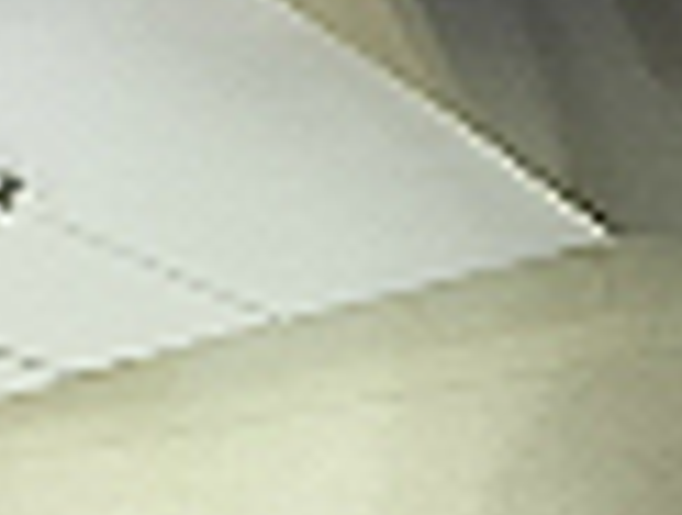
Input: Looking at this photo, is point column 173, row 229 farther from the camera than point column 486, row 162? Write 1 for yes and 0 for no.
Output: 1
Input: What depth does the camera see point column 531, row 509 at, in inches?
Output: 43.3
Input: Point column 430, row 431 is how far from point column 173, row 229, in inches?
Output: 15.9
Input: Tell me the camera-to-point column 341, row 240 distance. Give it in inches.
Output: 43.1
